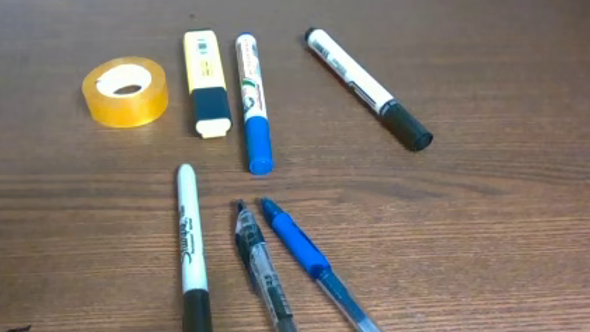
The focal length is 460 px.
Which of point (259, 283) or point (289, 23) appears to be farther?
point (289, 23)

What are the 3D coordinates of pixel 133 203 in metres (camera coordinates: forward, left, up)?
(0.255, 0.094, -0.022)

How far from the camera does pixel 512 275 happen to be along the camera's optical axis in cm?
24.8

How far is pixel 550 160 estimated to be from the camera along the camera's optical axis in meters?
0.31

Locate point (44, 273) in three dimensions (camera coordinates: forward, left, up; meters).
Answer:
(0.220, 0.129, -0.055)

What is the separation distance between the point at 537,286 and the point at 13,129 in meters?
0.33

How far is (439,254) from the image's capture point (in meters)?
0.25

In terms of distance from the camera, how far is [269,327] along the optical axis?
0.702 feet

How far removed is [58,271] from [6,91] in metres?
0.17

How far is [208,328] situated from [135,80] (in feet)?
0.60

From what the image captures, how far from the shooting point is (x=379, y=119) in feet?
1.06

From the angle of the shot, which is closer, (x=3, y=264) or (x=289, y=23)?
(x=3, y=264)

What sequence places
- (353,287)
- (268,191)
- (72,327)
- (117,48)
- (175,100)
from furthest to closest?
1. (117,48)
2. (175,100)
3. (268,191)
4. (353,287)
5. (72,327)

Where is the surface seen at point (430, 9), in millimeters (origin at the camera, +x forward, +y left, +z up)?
(435, -122, 142)

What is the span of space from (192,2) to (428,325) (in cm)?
33.5

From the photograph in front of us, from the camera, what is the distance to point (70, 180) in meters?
0.26

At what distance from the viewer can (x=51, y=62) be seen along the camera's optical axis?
33.8cm

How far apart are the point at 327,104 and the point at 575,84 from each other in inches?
7.73

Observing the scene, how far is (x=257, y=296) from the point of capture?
0.22 metres

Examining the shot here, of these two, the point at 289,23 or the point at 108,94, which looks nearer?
the point at 108,94

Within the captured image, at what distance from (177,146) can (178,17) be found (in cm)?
15.9

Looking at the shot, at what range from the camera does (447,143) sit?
1.030ft

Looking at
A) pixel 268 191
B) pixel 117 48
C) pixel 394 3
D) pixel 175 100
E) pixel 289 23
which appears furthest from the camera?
pixel 394 3
